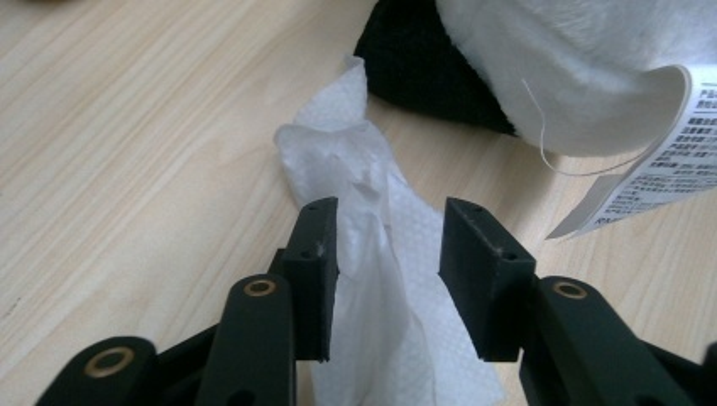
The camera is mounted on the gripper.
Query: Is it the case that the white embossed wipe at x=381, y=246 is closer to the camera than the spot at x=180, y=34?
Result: Yes
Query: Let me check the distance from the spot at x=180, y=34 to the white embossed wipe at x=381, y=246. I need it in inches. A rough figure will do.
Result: 6 in
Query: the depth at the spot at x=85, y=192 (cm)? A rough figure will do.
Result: 16 cm
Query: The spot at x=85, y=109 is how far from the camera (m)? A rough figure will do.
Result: 0.17 m
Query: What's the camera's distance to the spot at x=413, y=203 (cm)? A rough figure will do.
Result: 16 cm
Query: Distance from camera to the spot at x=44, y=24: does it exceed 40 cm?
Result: No
